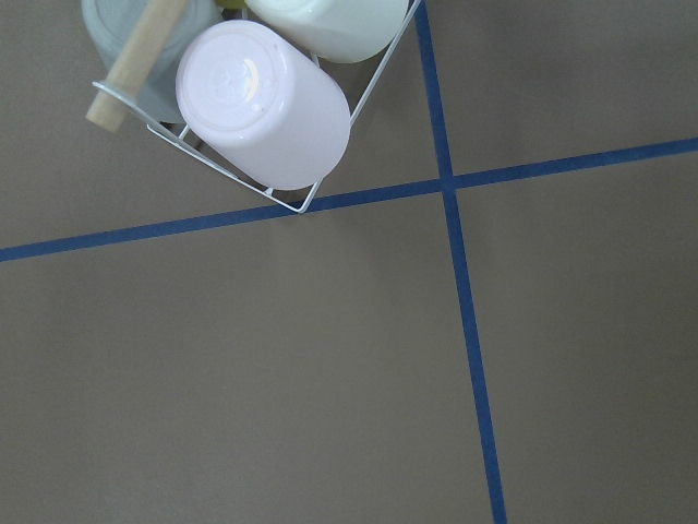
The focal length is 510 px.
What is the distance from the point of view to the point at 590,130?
1.219ft

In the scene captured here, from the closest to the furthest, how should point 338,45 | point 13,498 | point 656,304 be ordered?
point 338,45 → point 656,304 → point 13,498

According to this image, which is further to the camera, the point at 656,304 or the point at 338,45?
the point at 656,304

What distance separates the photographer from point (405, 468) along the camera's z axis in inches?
14.88

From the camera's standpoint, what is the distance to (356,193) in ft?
1.251

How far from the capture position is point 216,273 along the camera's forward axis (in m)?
0.387

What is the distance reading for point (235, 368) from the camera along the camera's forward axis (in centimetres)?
38.6

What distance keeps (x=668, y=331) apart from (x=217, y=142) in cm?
33.8

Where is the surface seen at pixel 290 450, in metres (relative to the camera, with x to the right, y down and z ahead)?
(-0.044, 0.140, 0.383)

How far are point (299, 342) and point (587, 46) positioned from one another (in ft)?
1.002

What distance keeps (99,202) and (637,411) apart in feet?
1.418

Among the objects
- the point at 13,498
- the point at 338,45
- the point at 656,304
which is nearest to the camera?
the point at 338,45

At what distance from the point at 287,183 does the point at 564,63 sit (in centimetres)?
23.4

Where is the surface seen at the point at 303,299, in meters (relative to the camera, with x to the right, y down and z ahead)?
(-0.035, 0.026, 0.383)

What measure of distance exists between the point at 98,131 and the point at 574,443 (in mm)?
429

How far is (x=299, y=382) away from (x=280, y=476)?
2.85 inches

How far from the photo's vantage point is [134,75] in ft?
0.709

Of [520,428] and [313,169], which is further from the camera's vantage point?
[520,428]

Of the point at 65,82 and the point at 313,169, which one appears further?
the point at 65,82

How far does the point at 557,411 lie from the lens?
37.2 centimetres

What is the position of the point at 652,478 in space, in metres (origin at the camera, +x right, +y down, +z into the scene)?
(0.221, 0.156, 0.367)

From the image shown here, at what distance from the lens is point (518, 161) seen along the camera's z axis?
37.4 cm

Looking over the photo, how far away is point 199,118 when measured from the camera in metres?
0.225
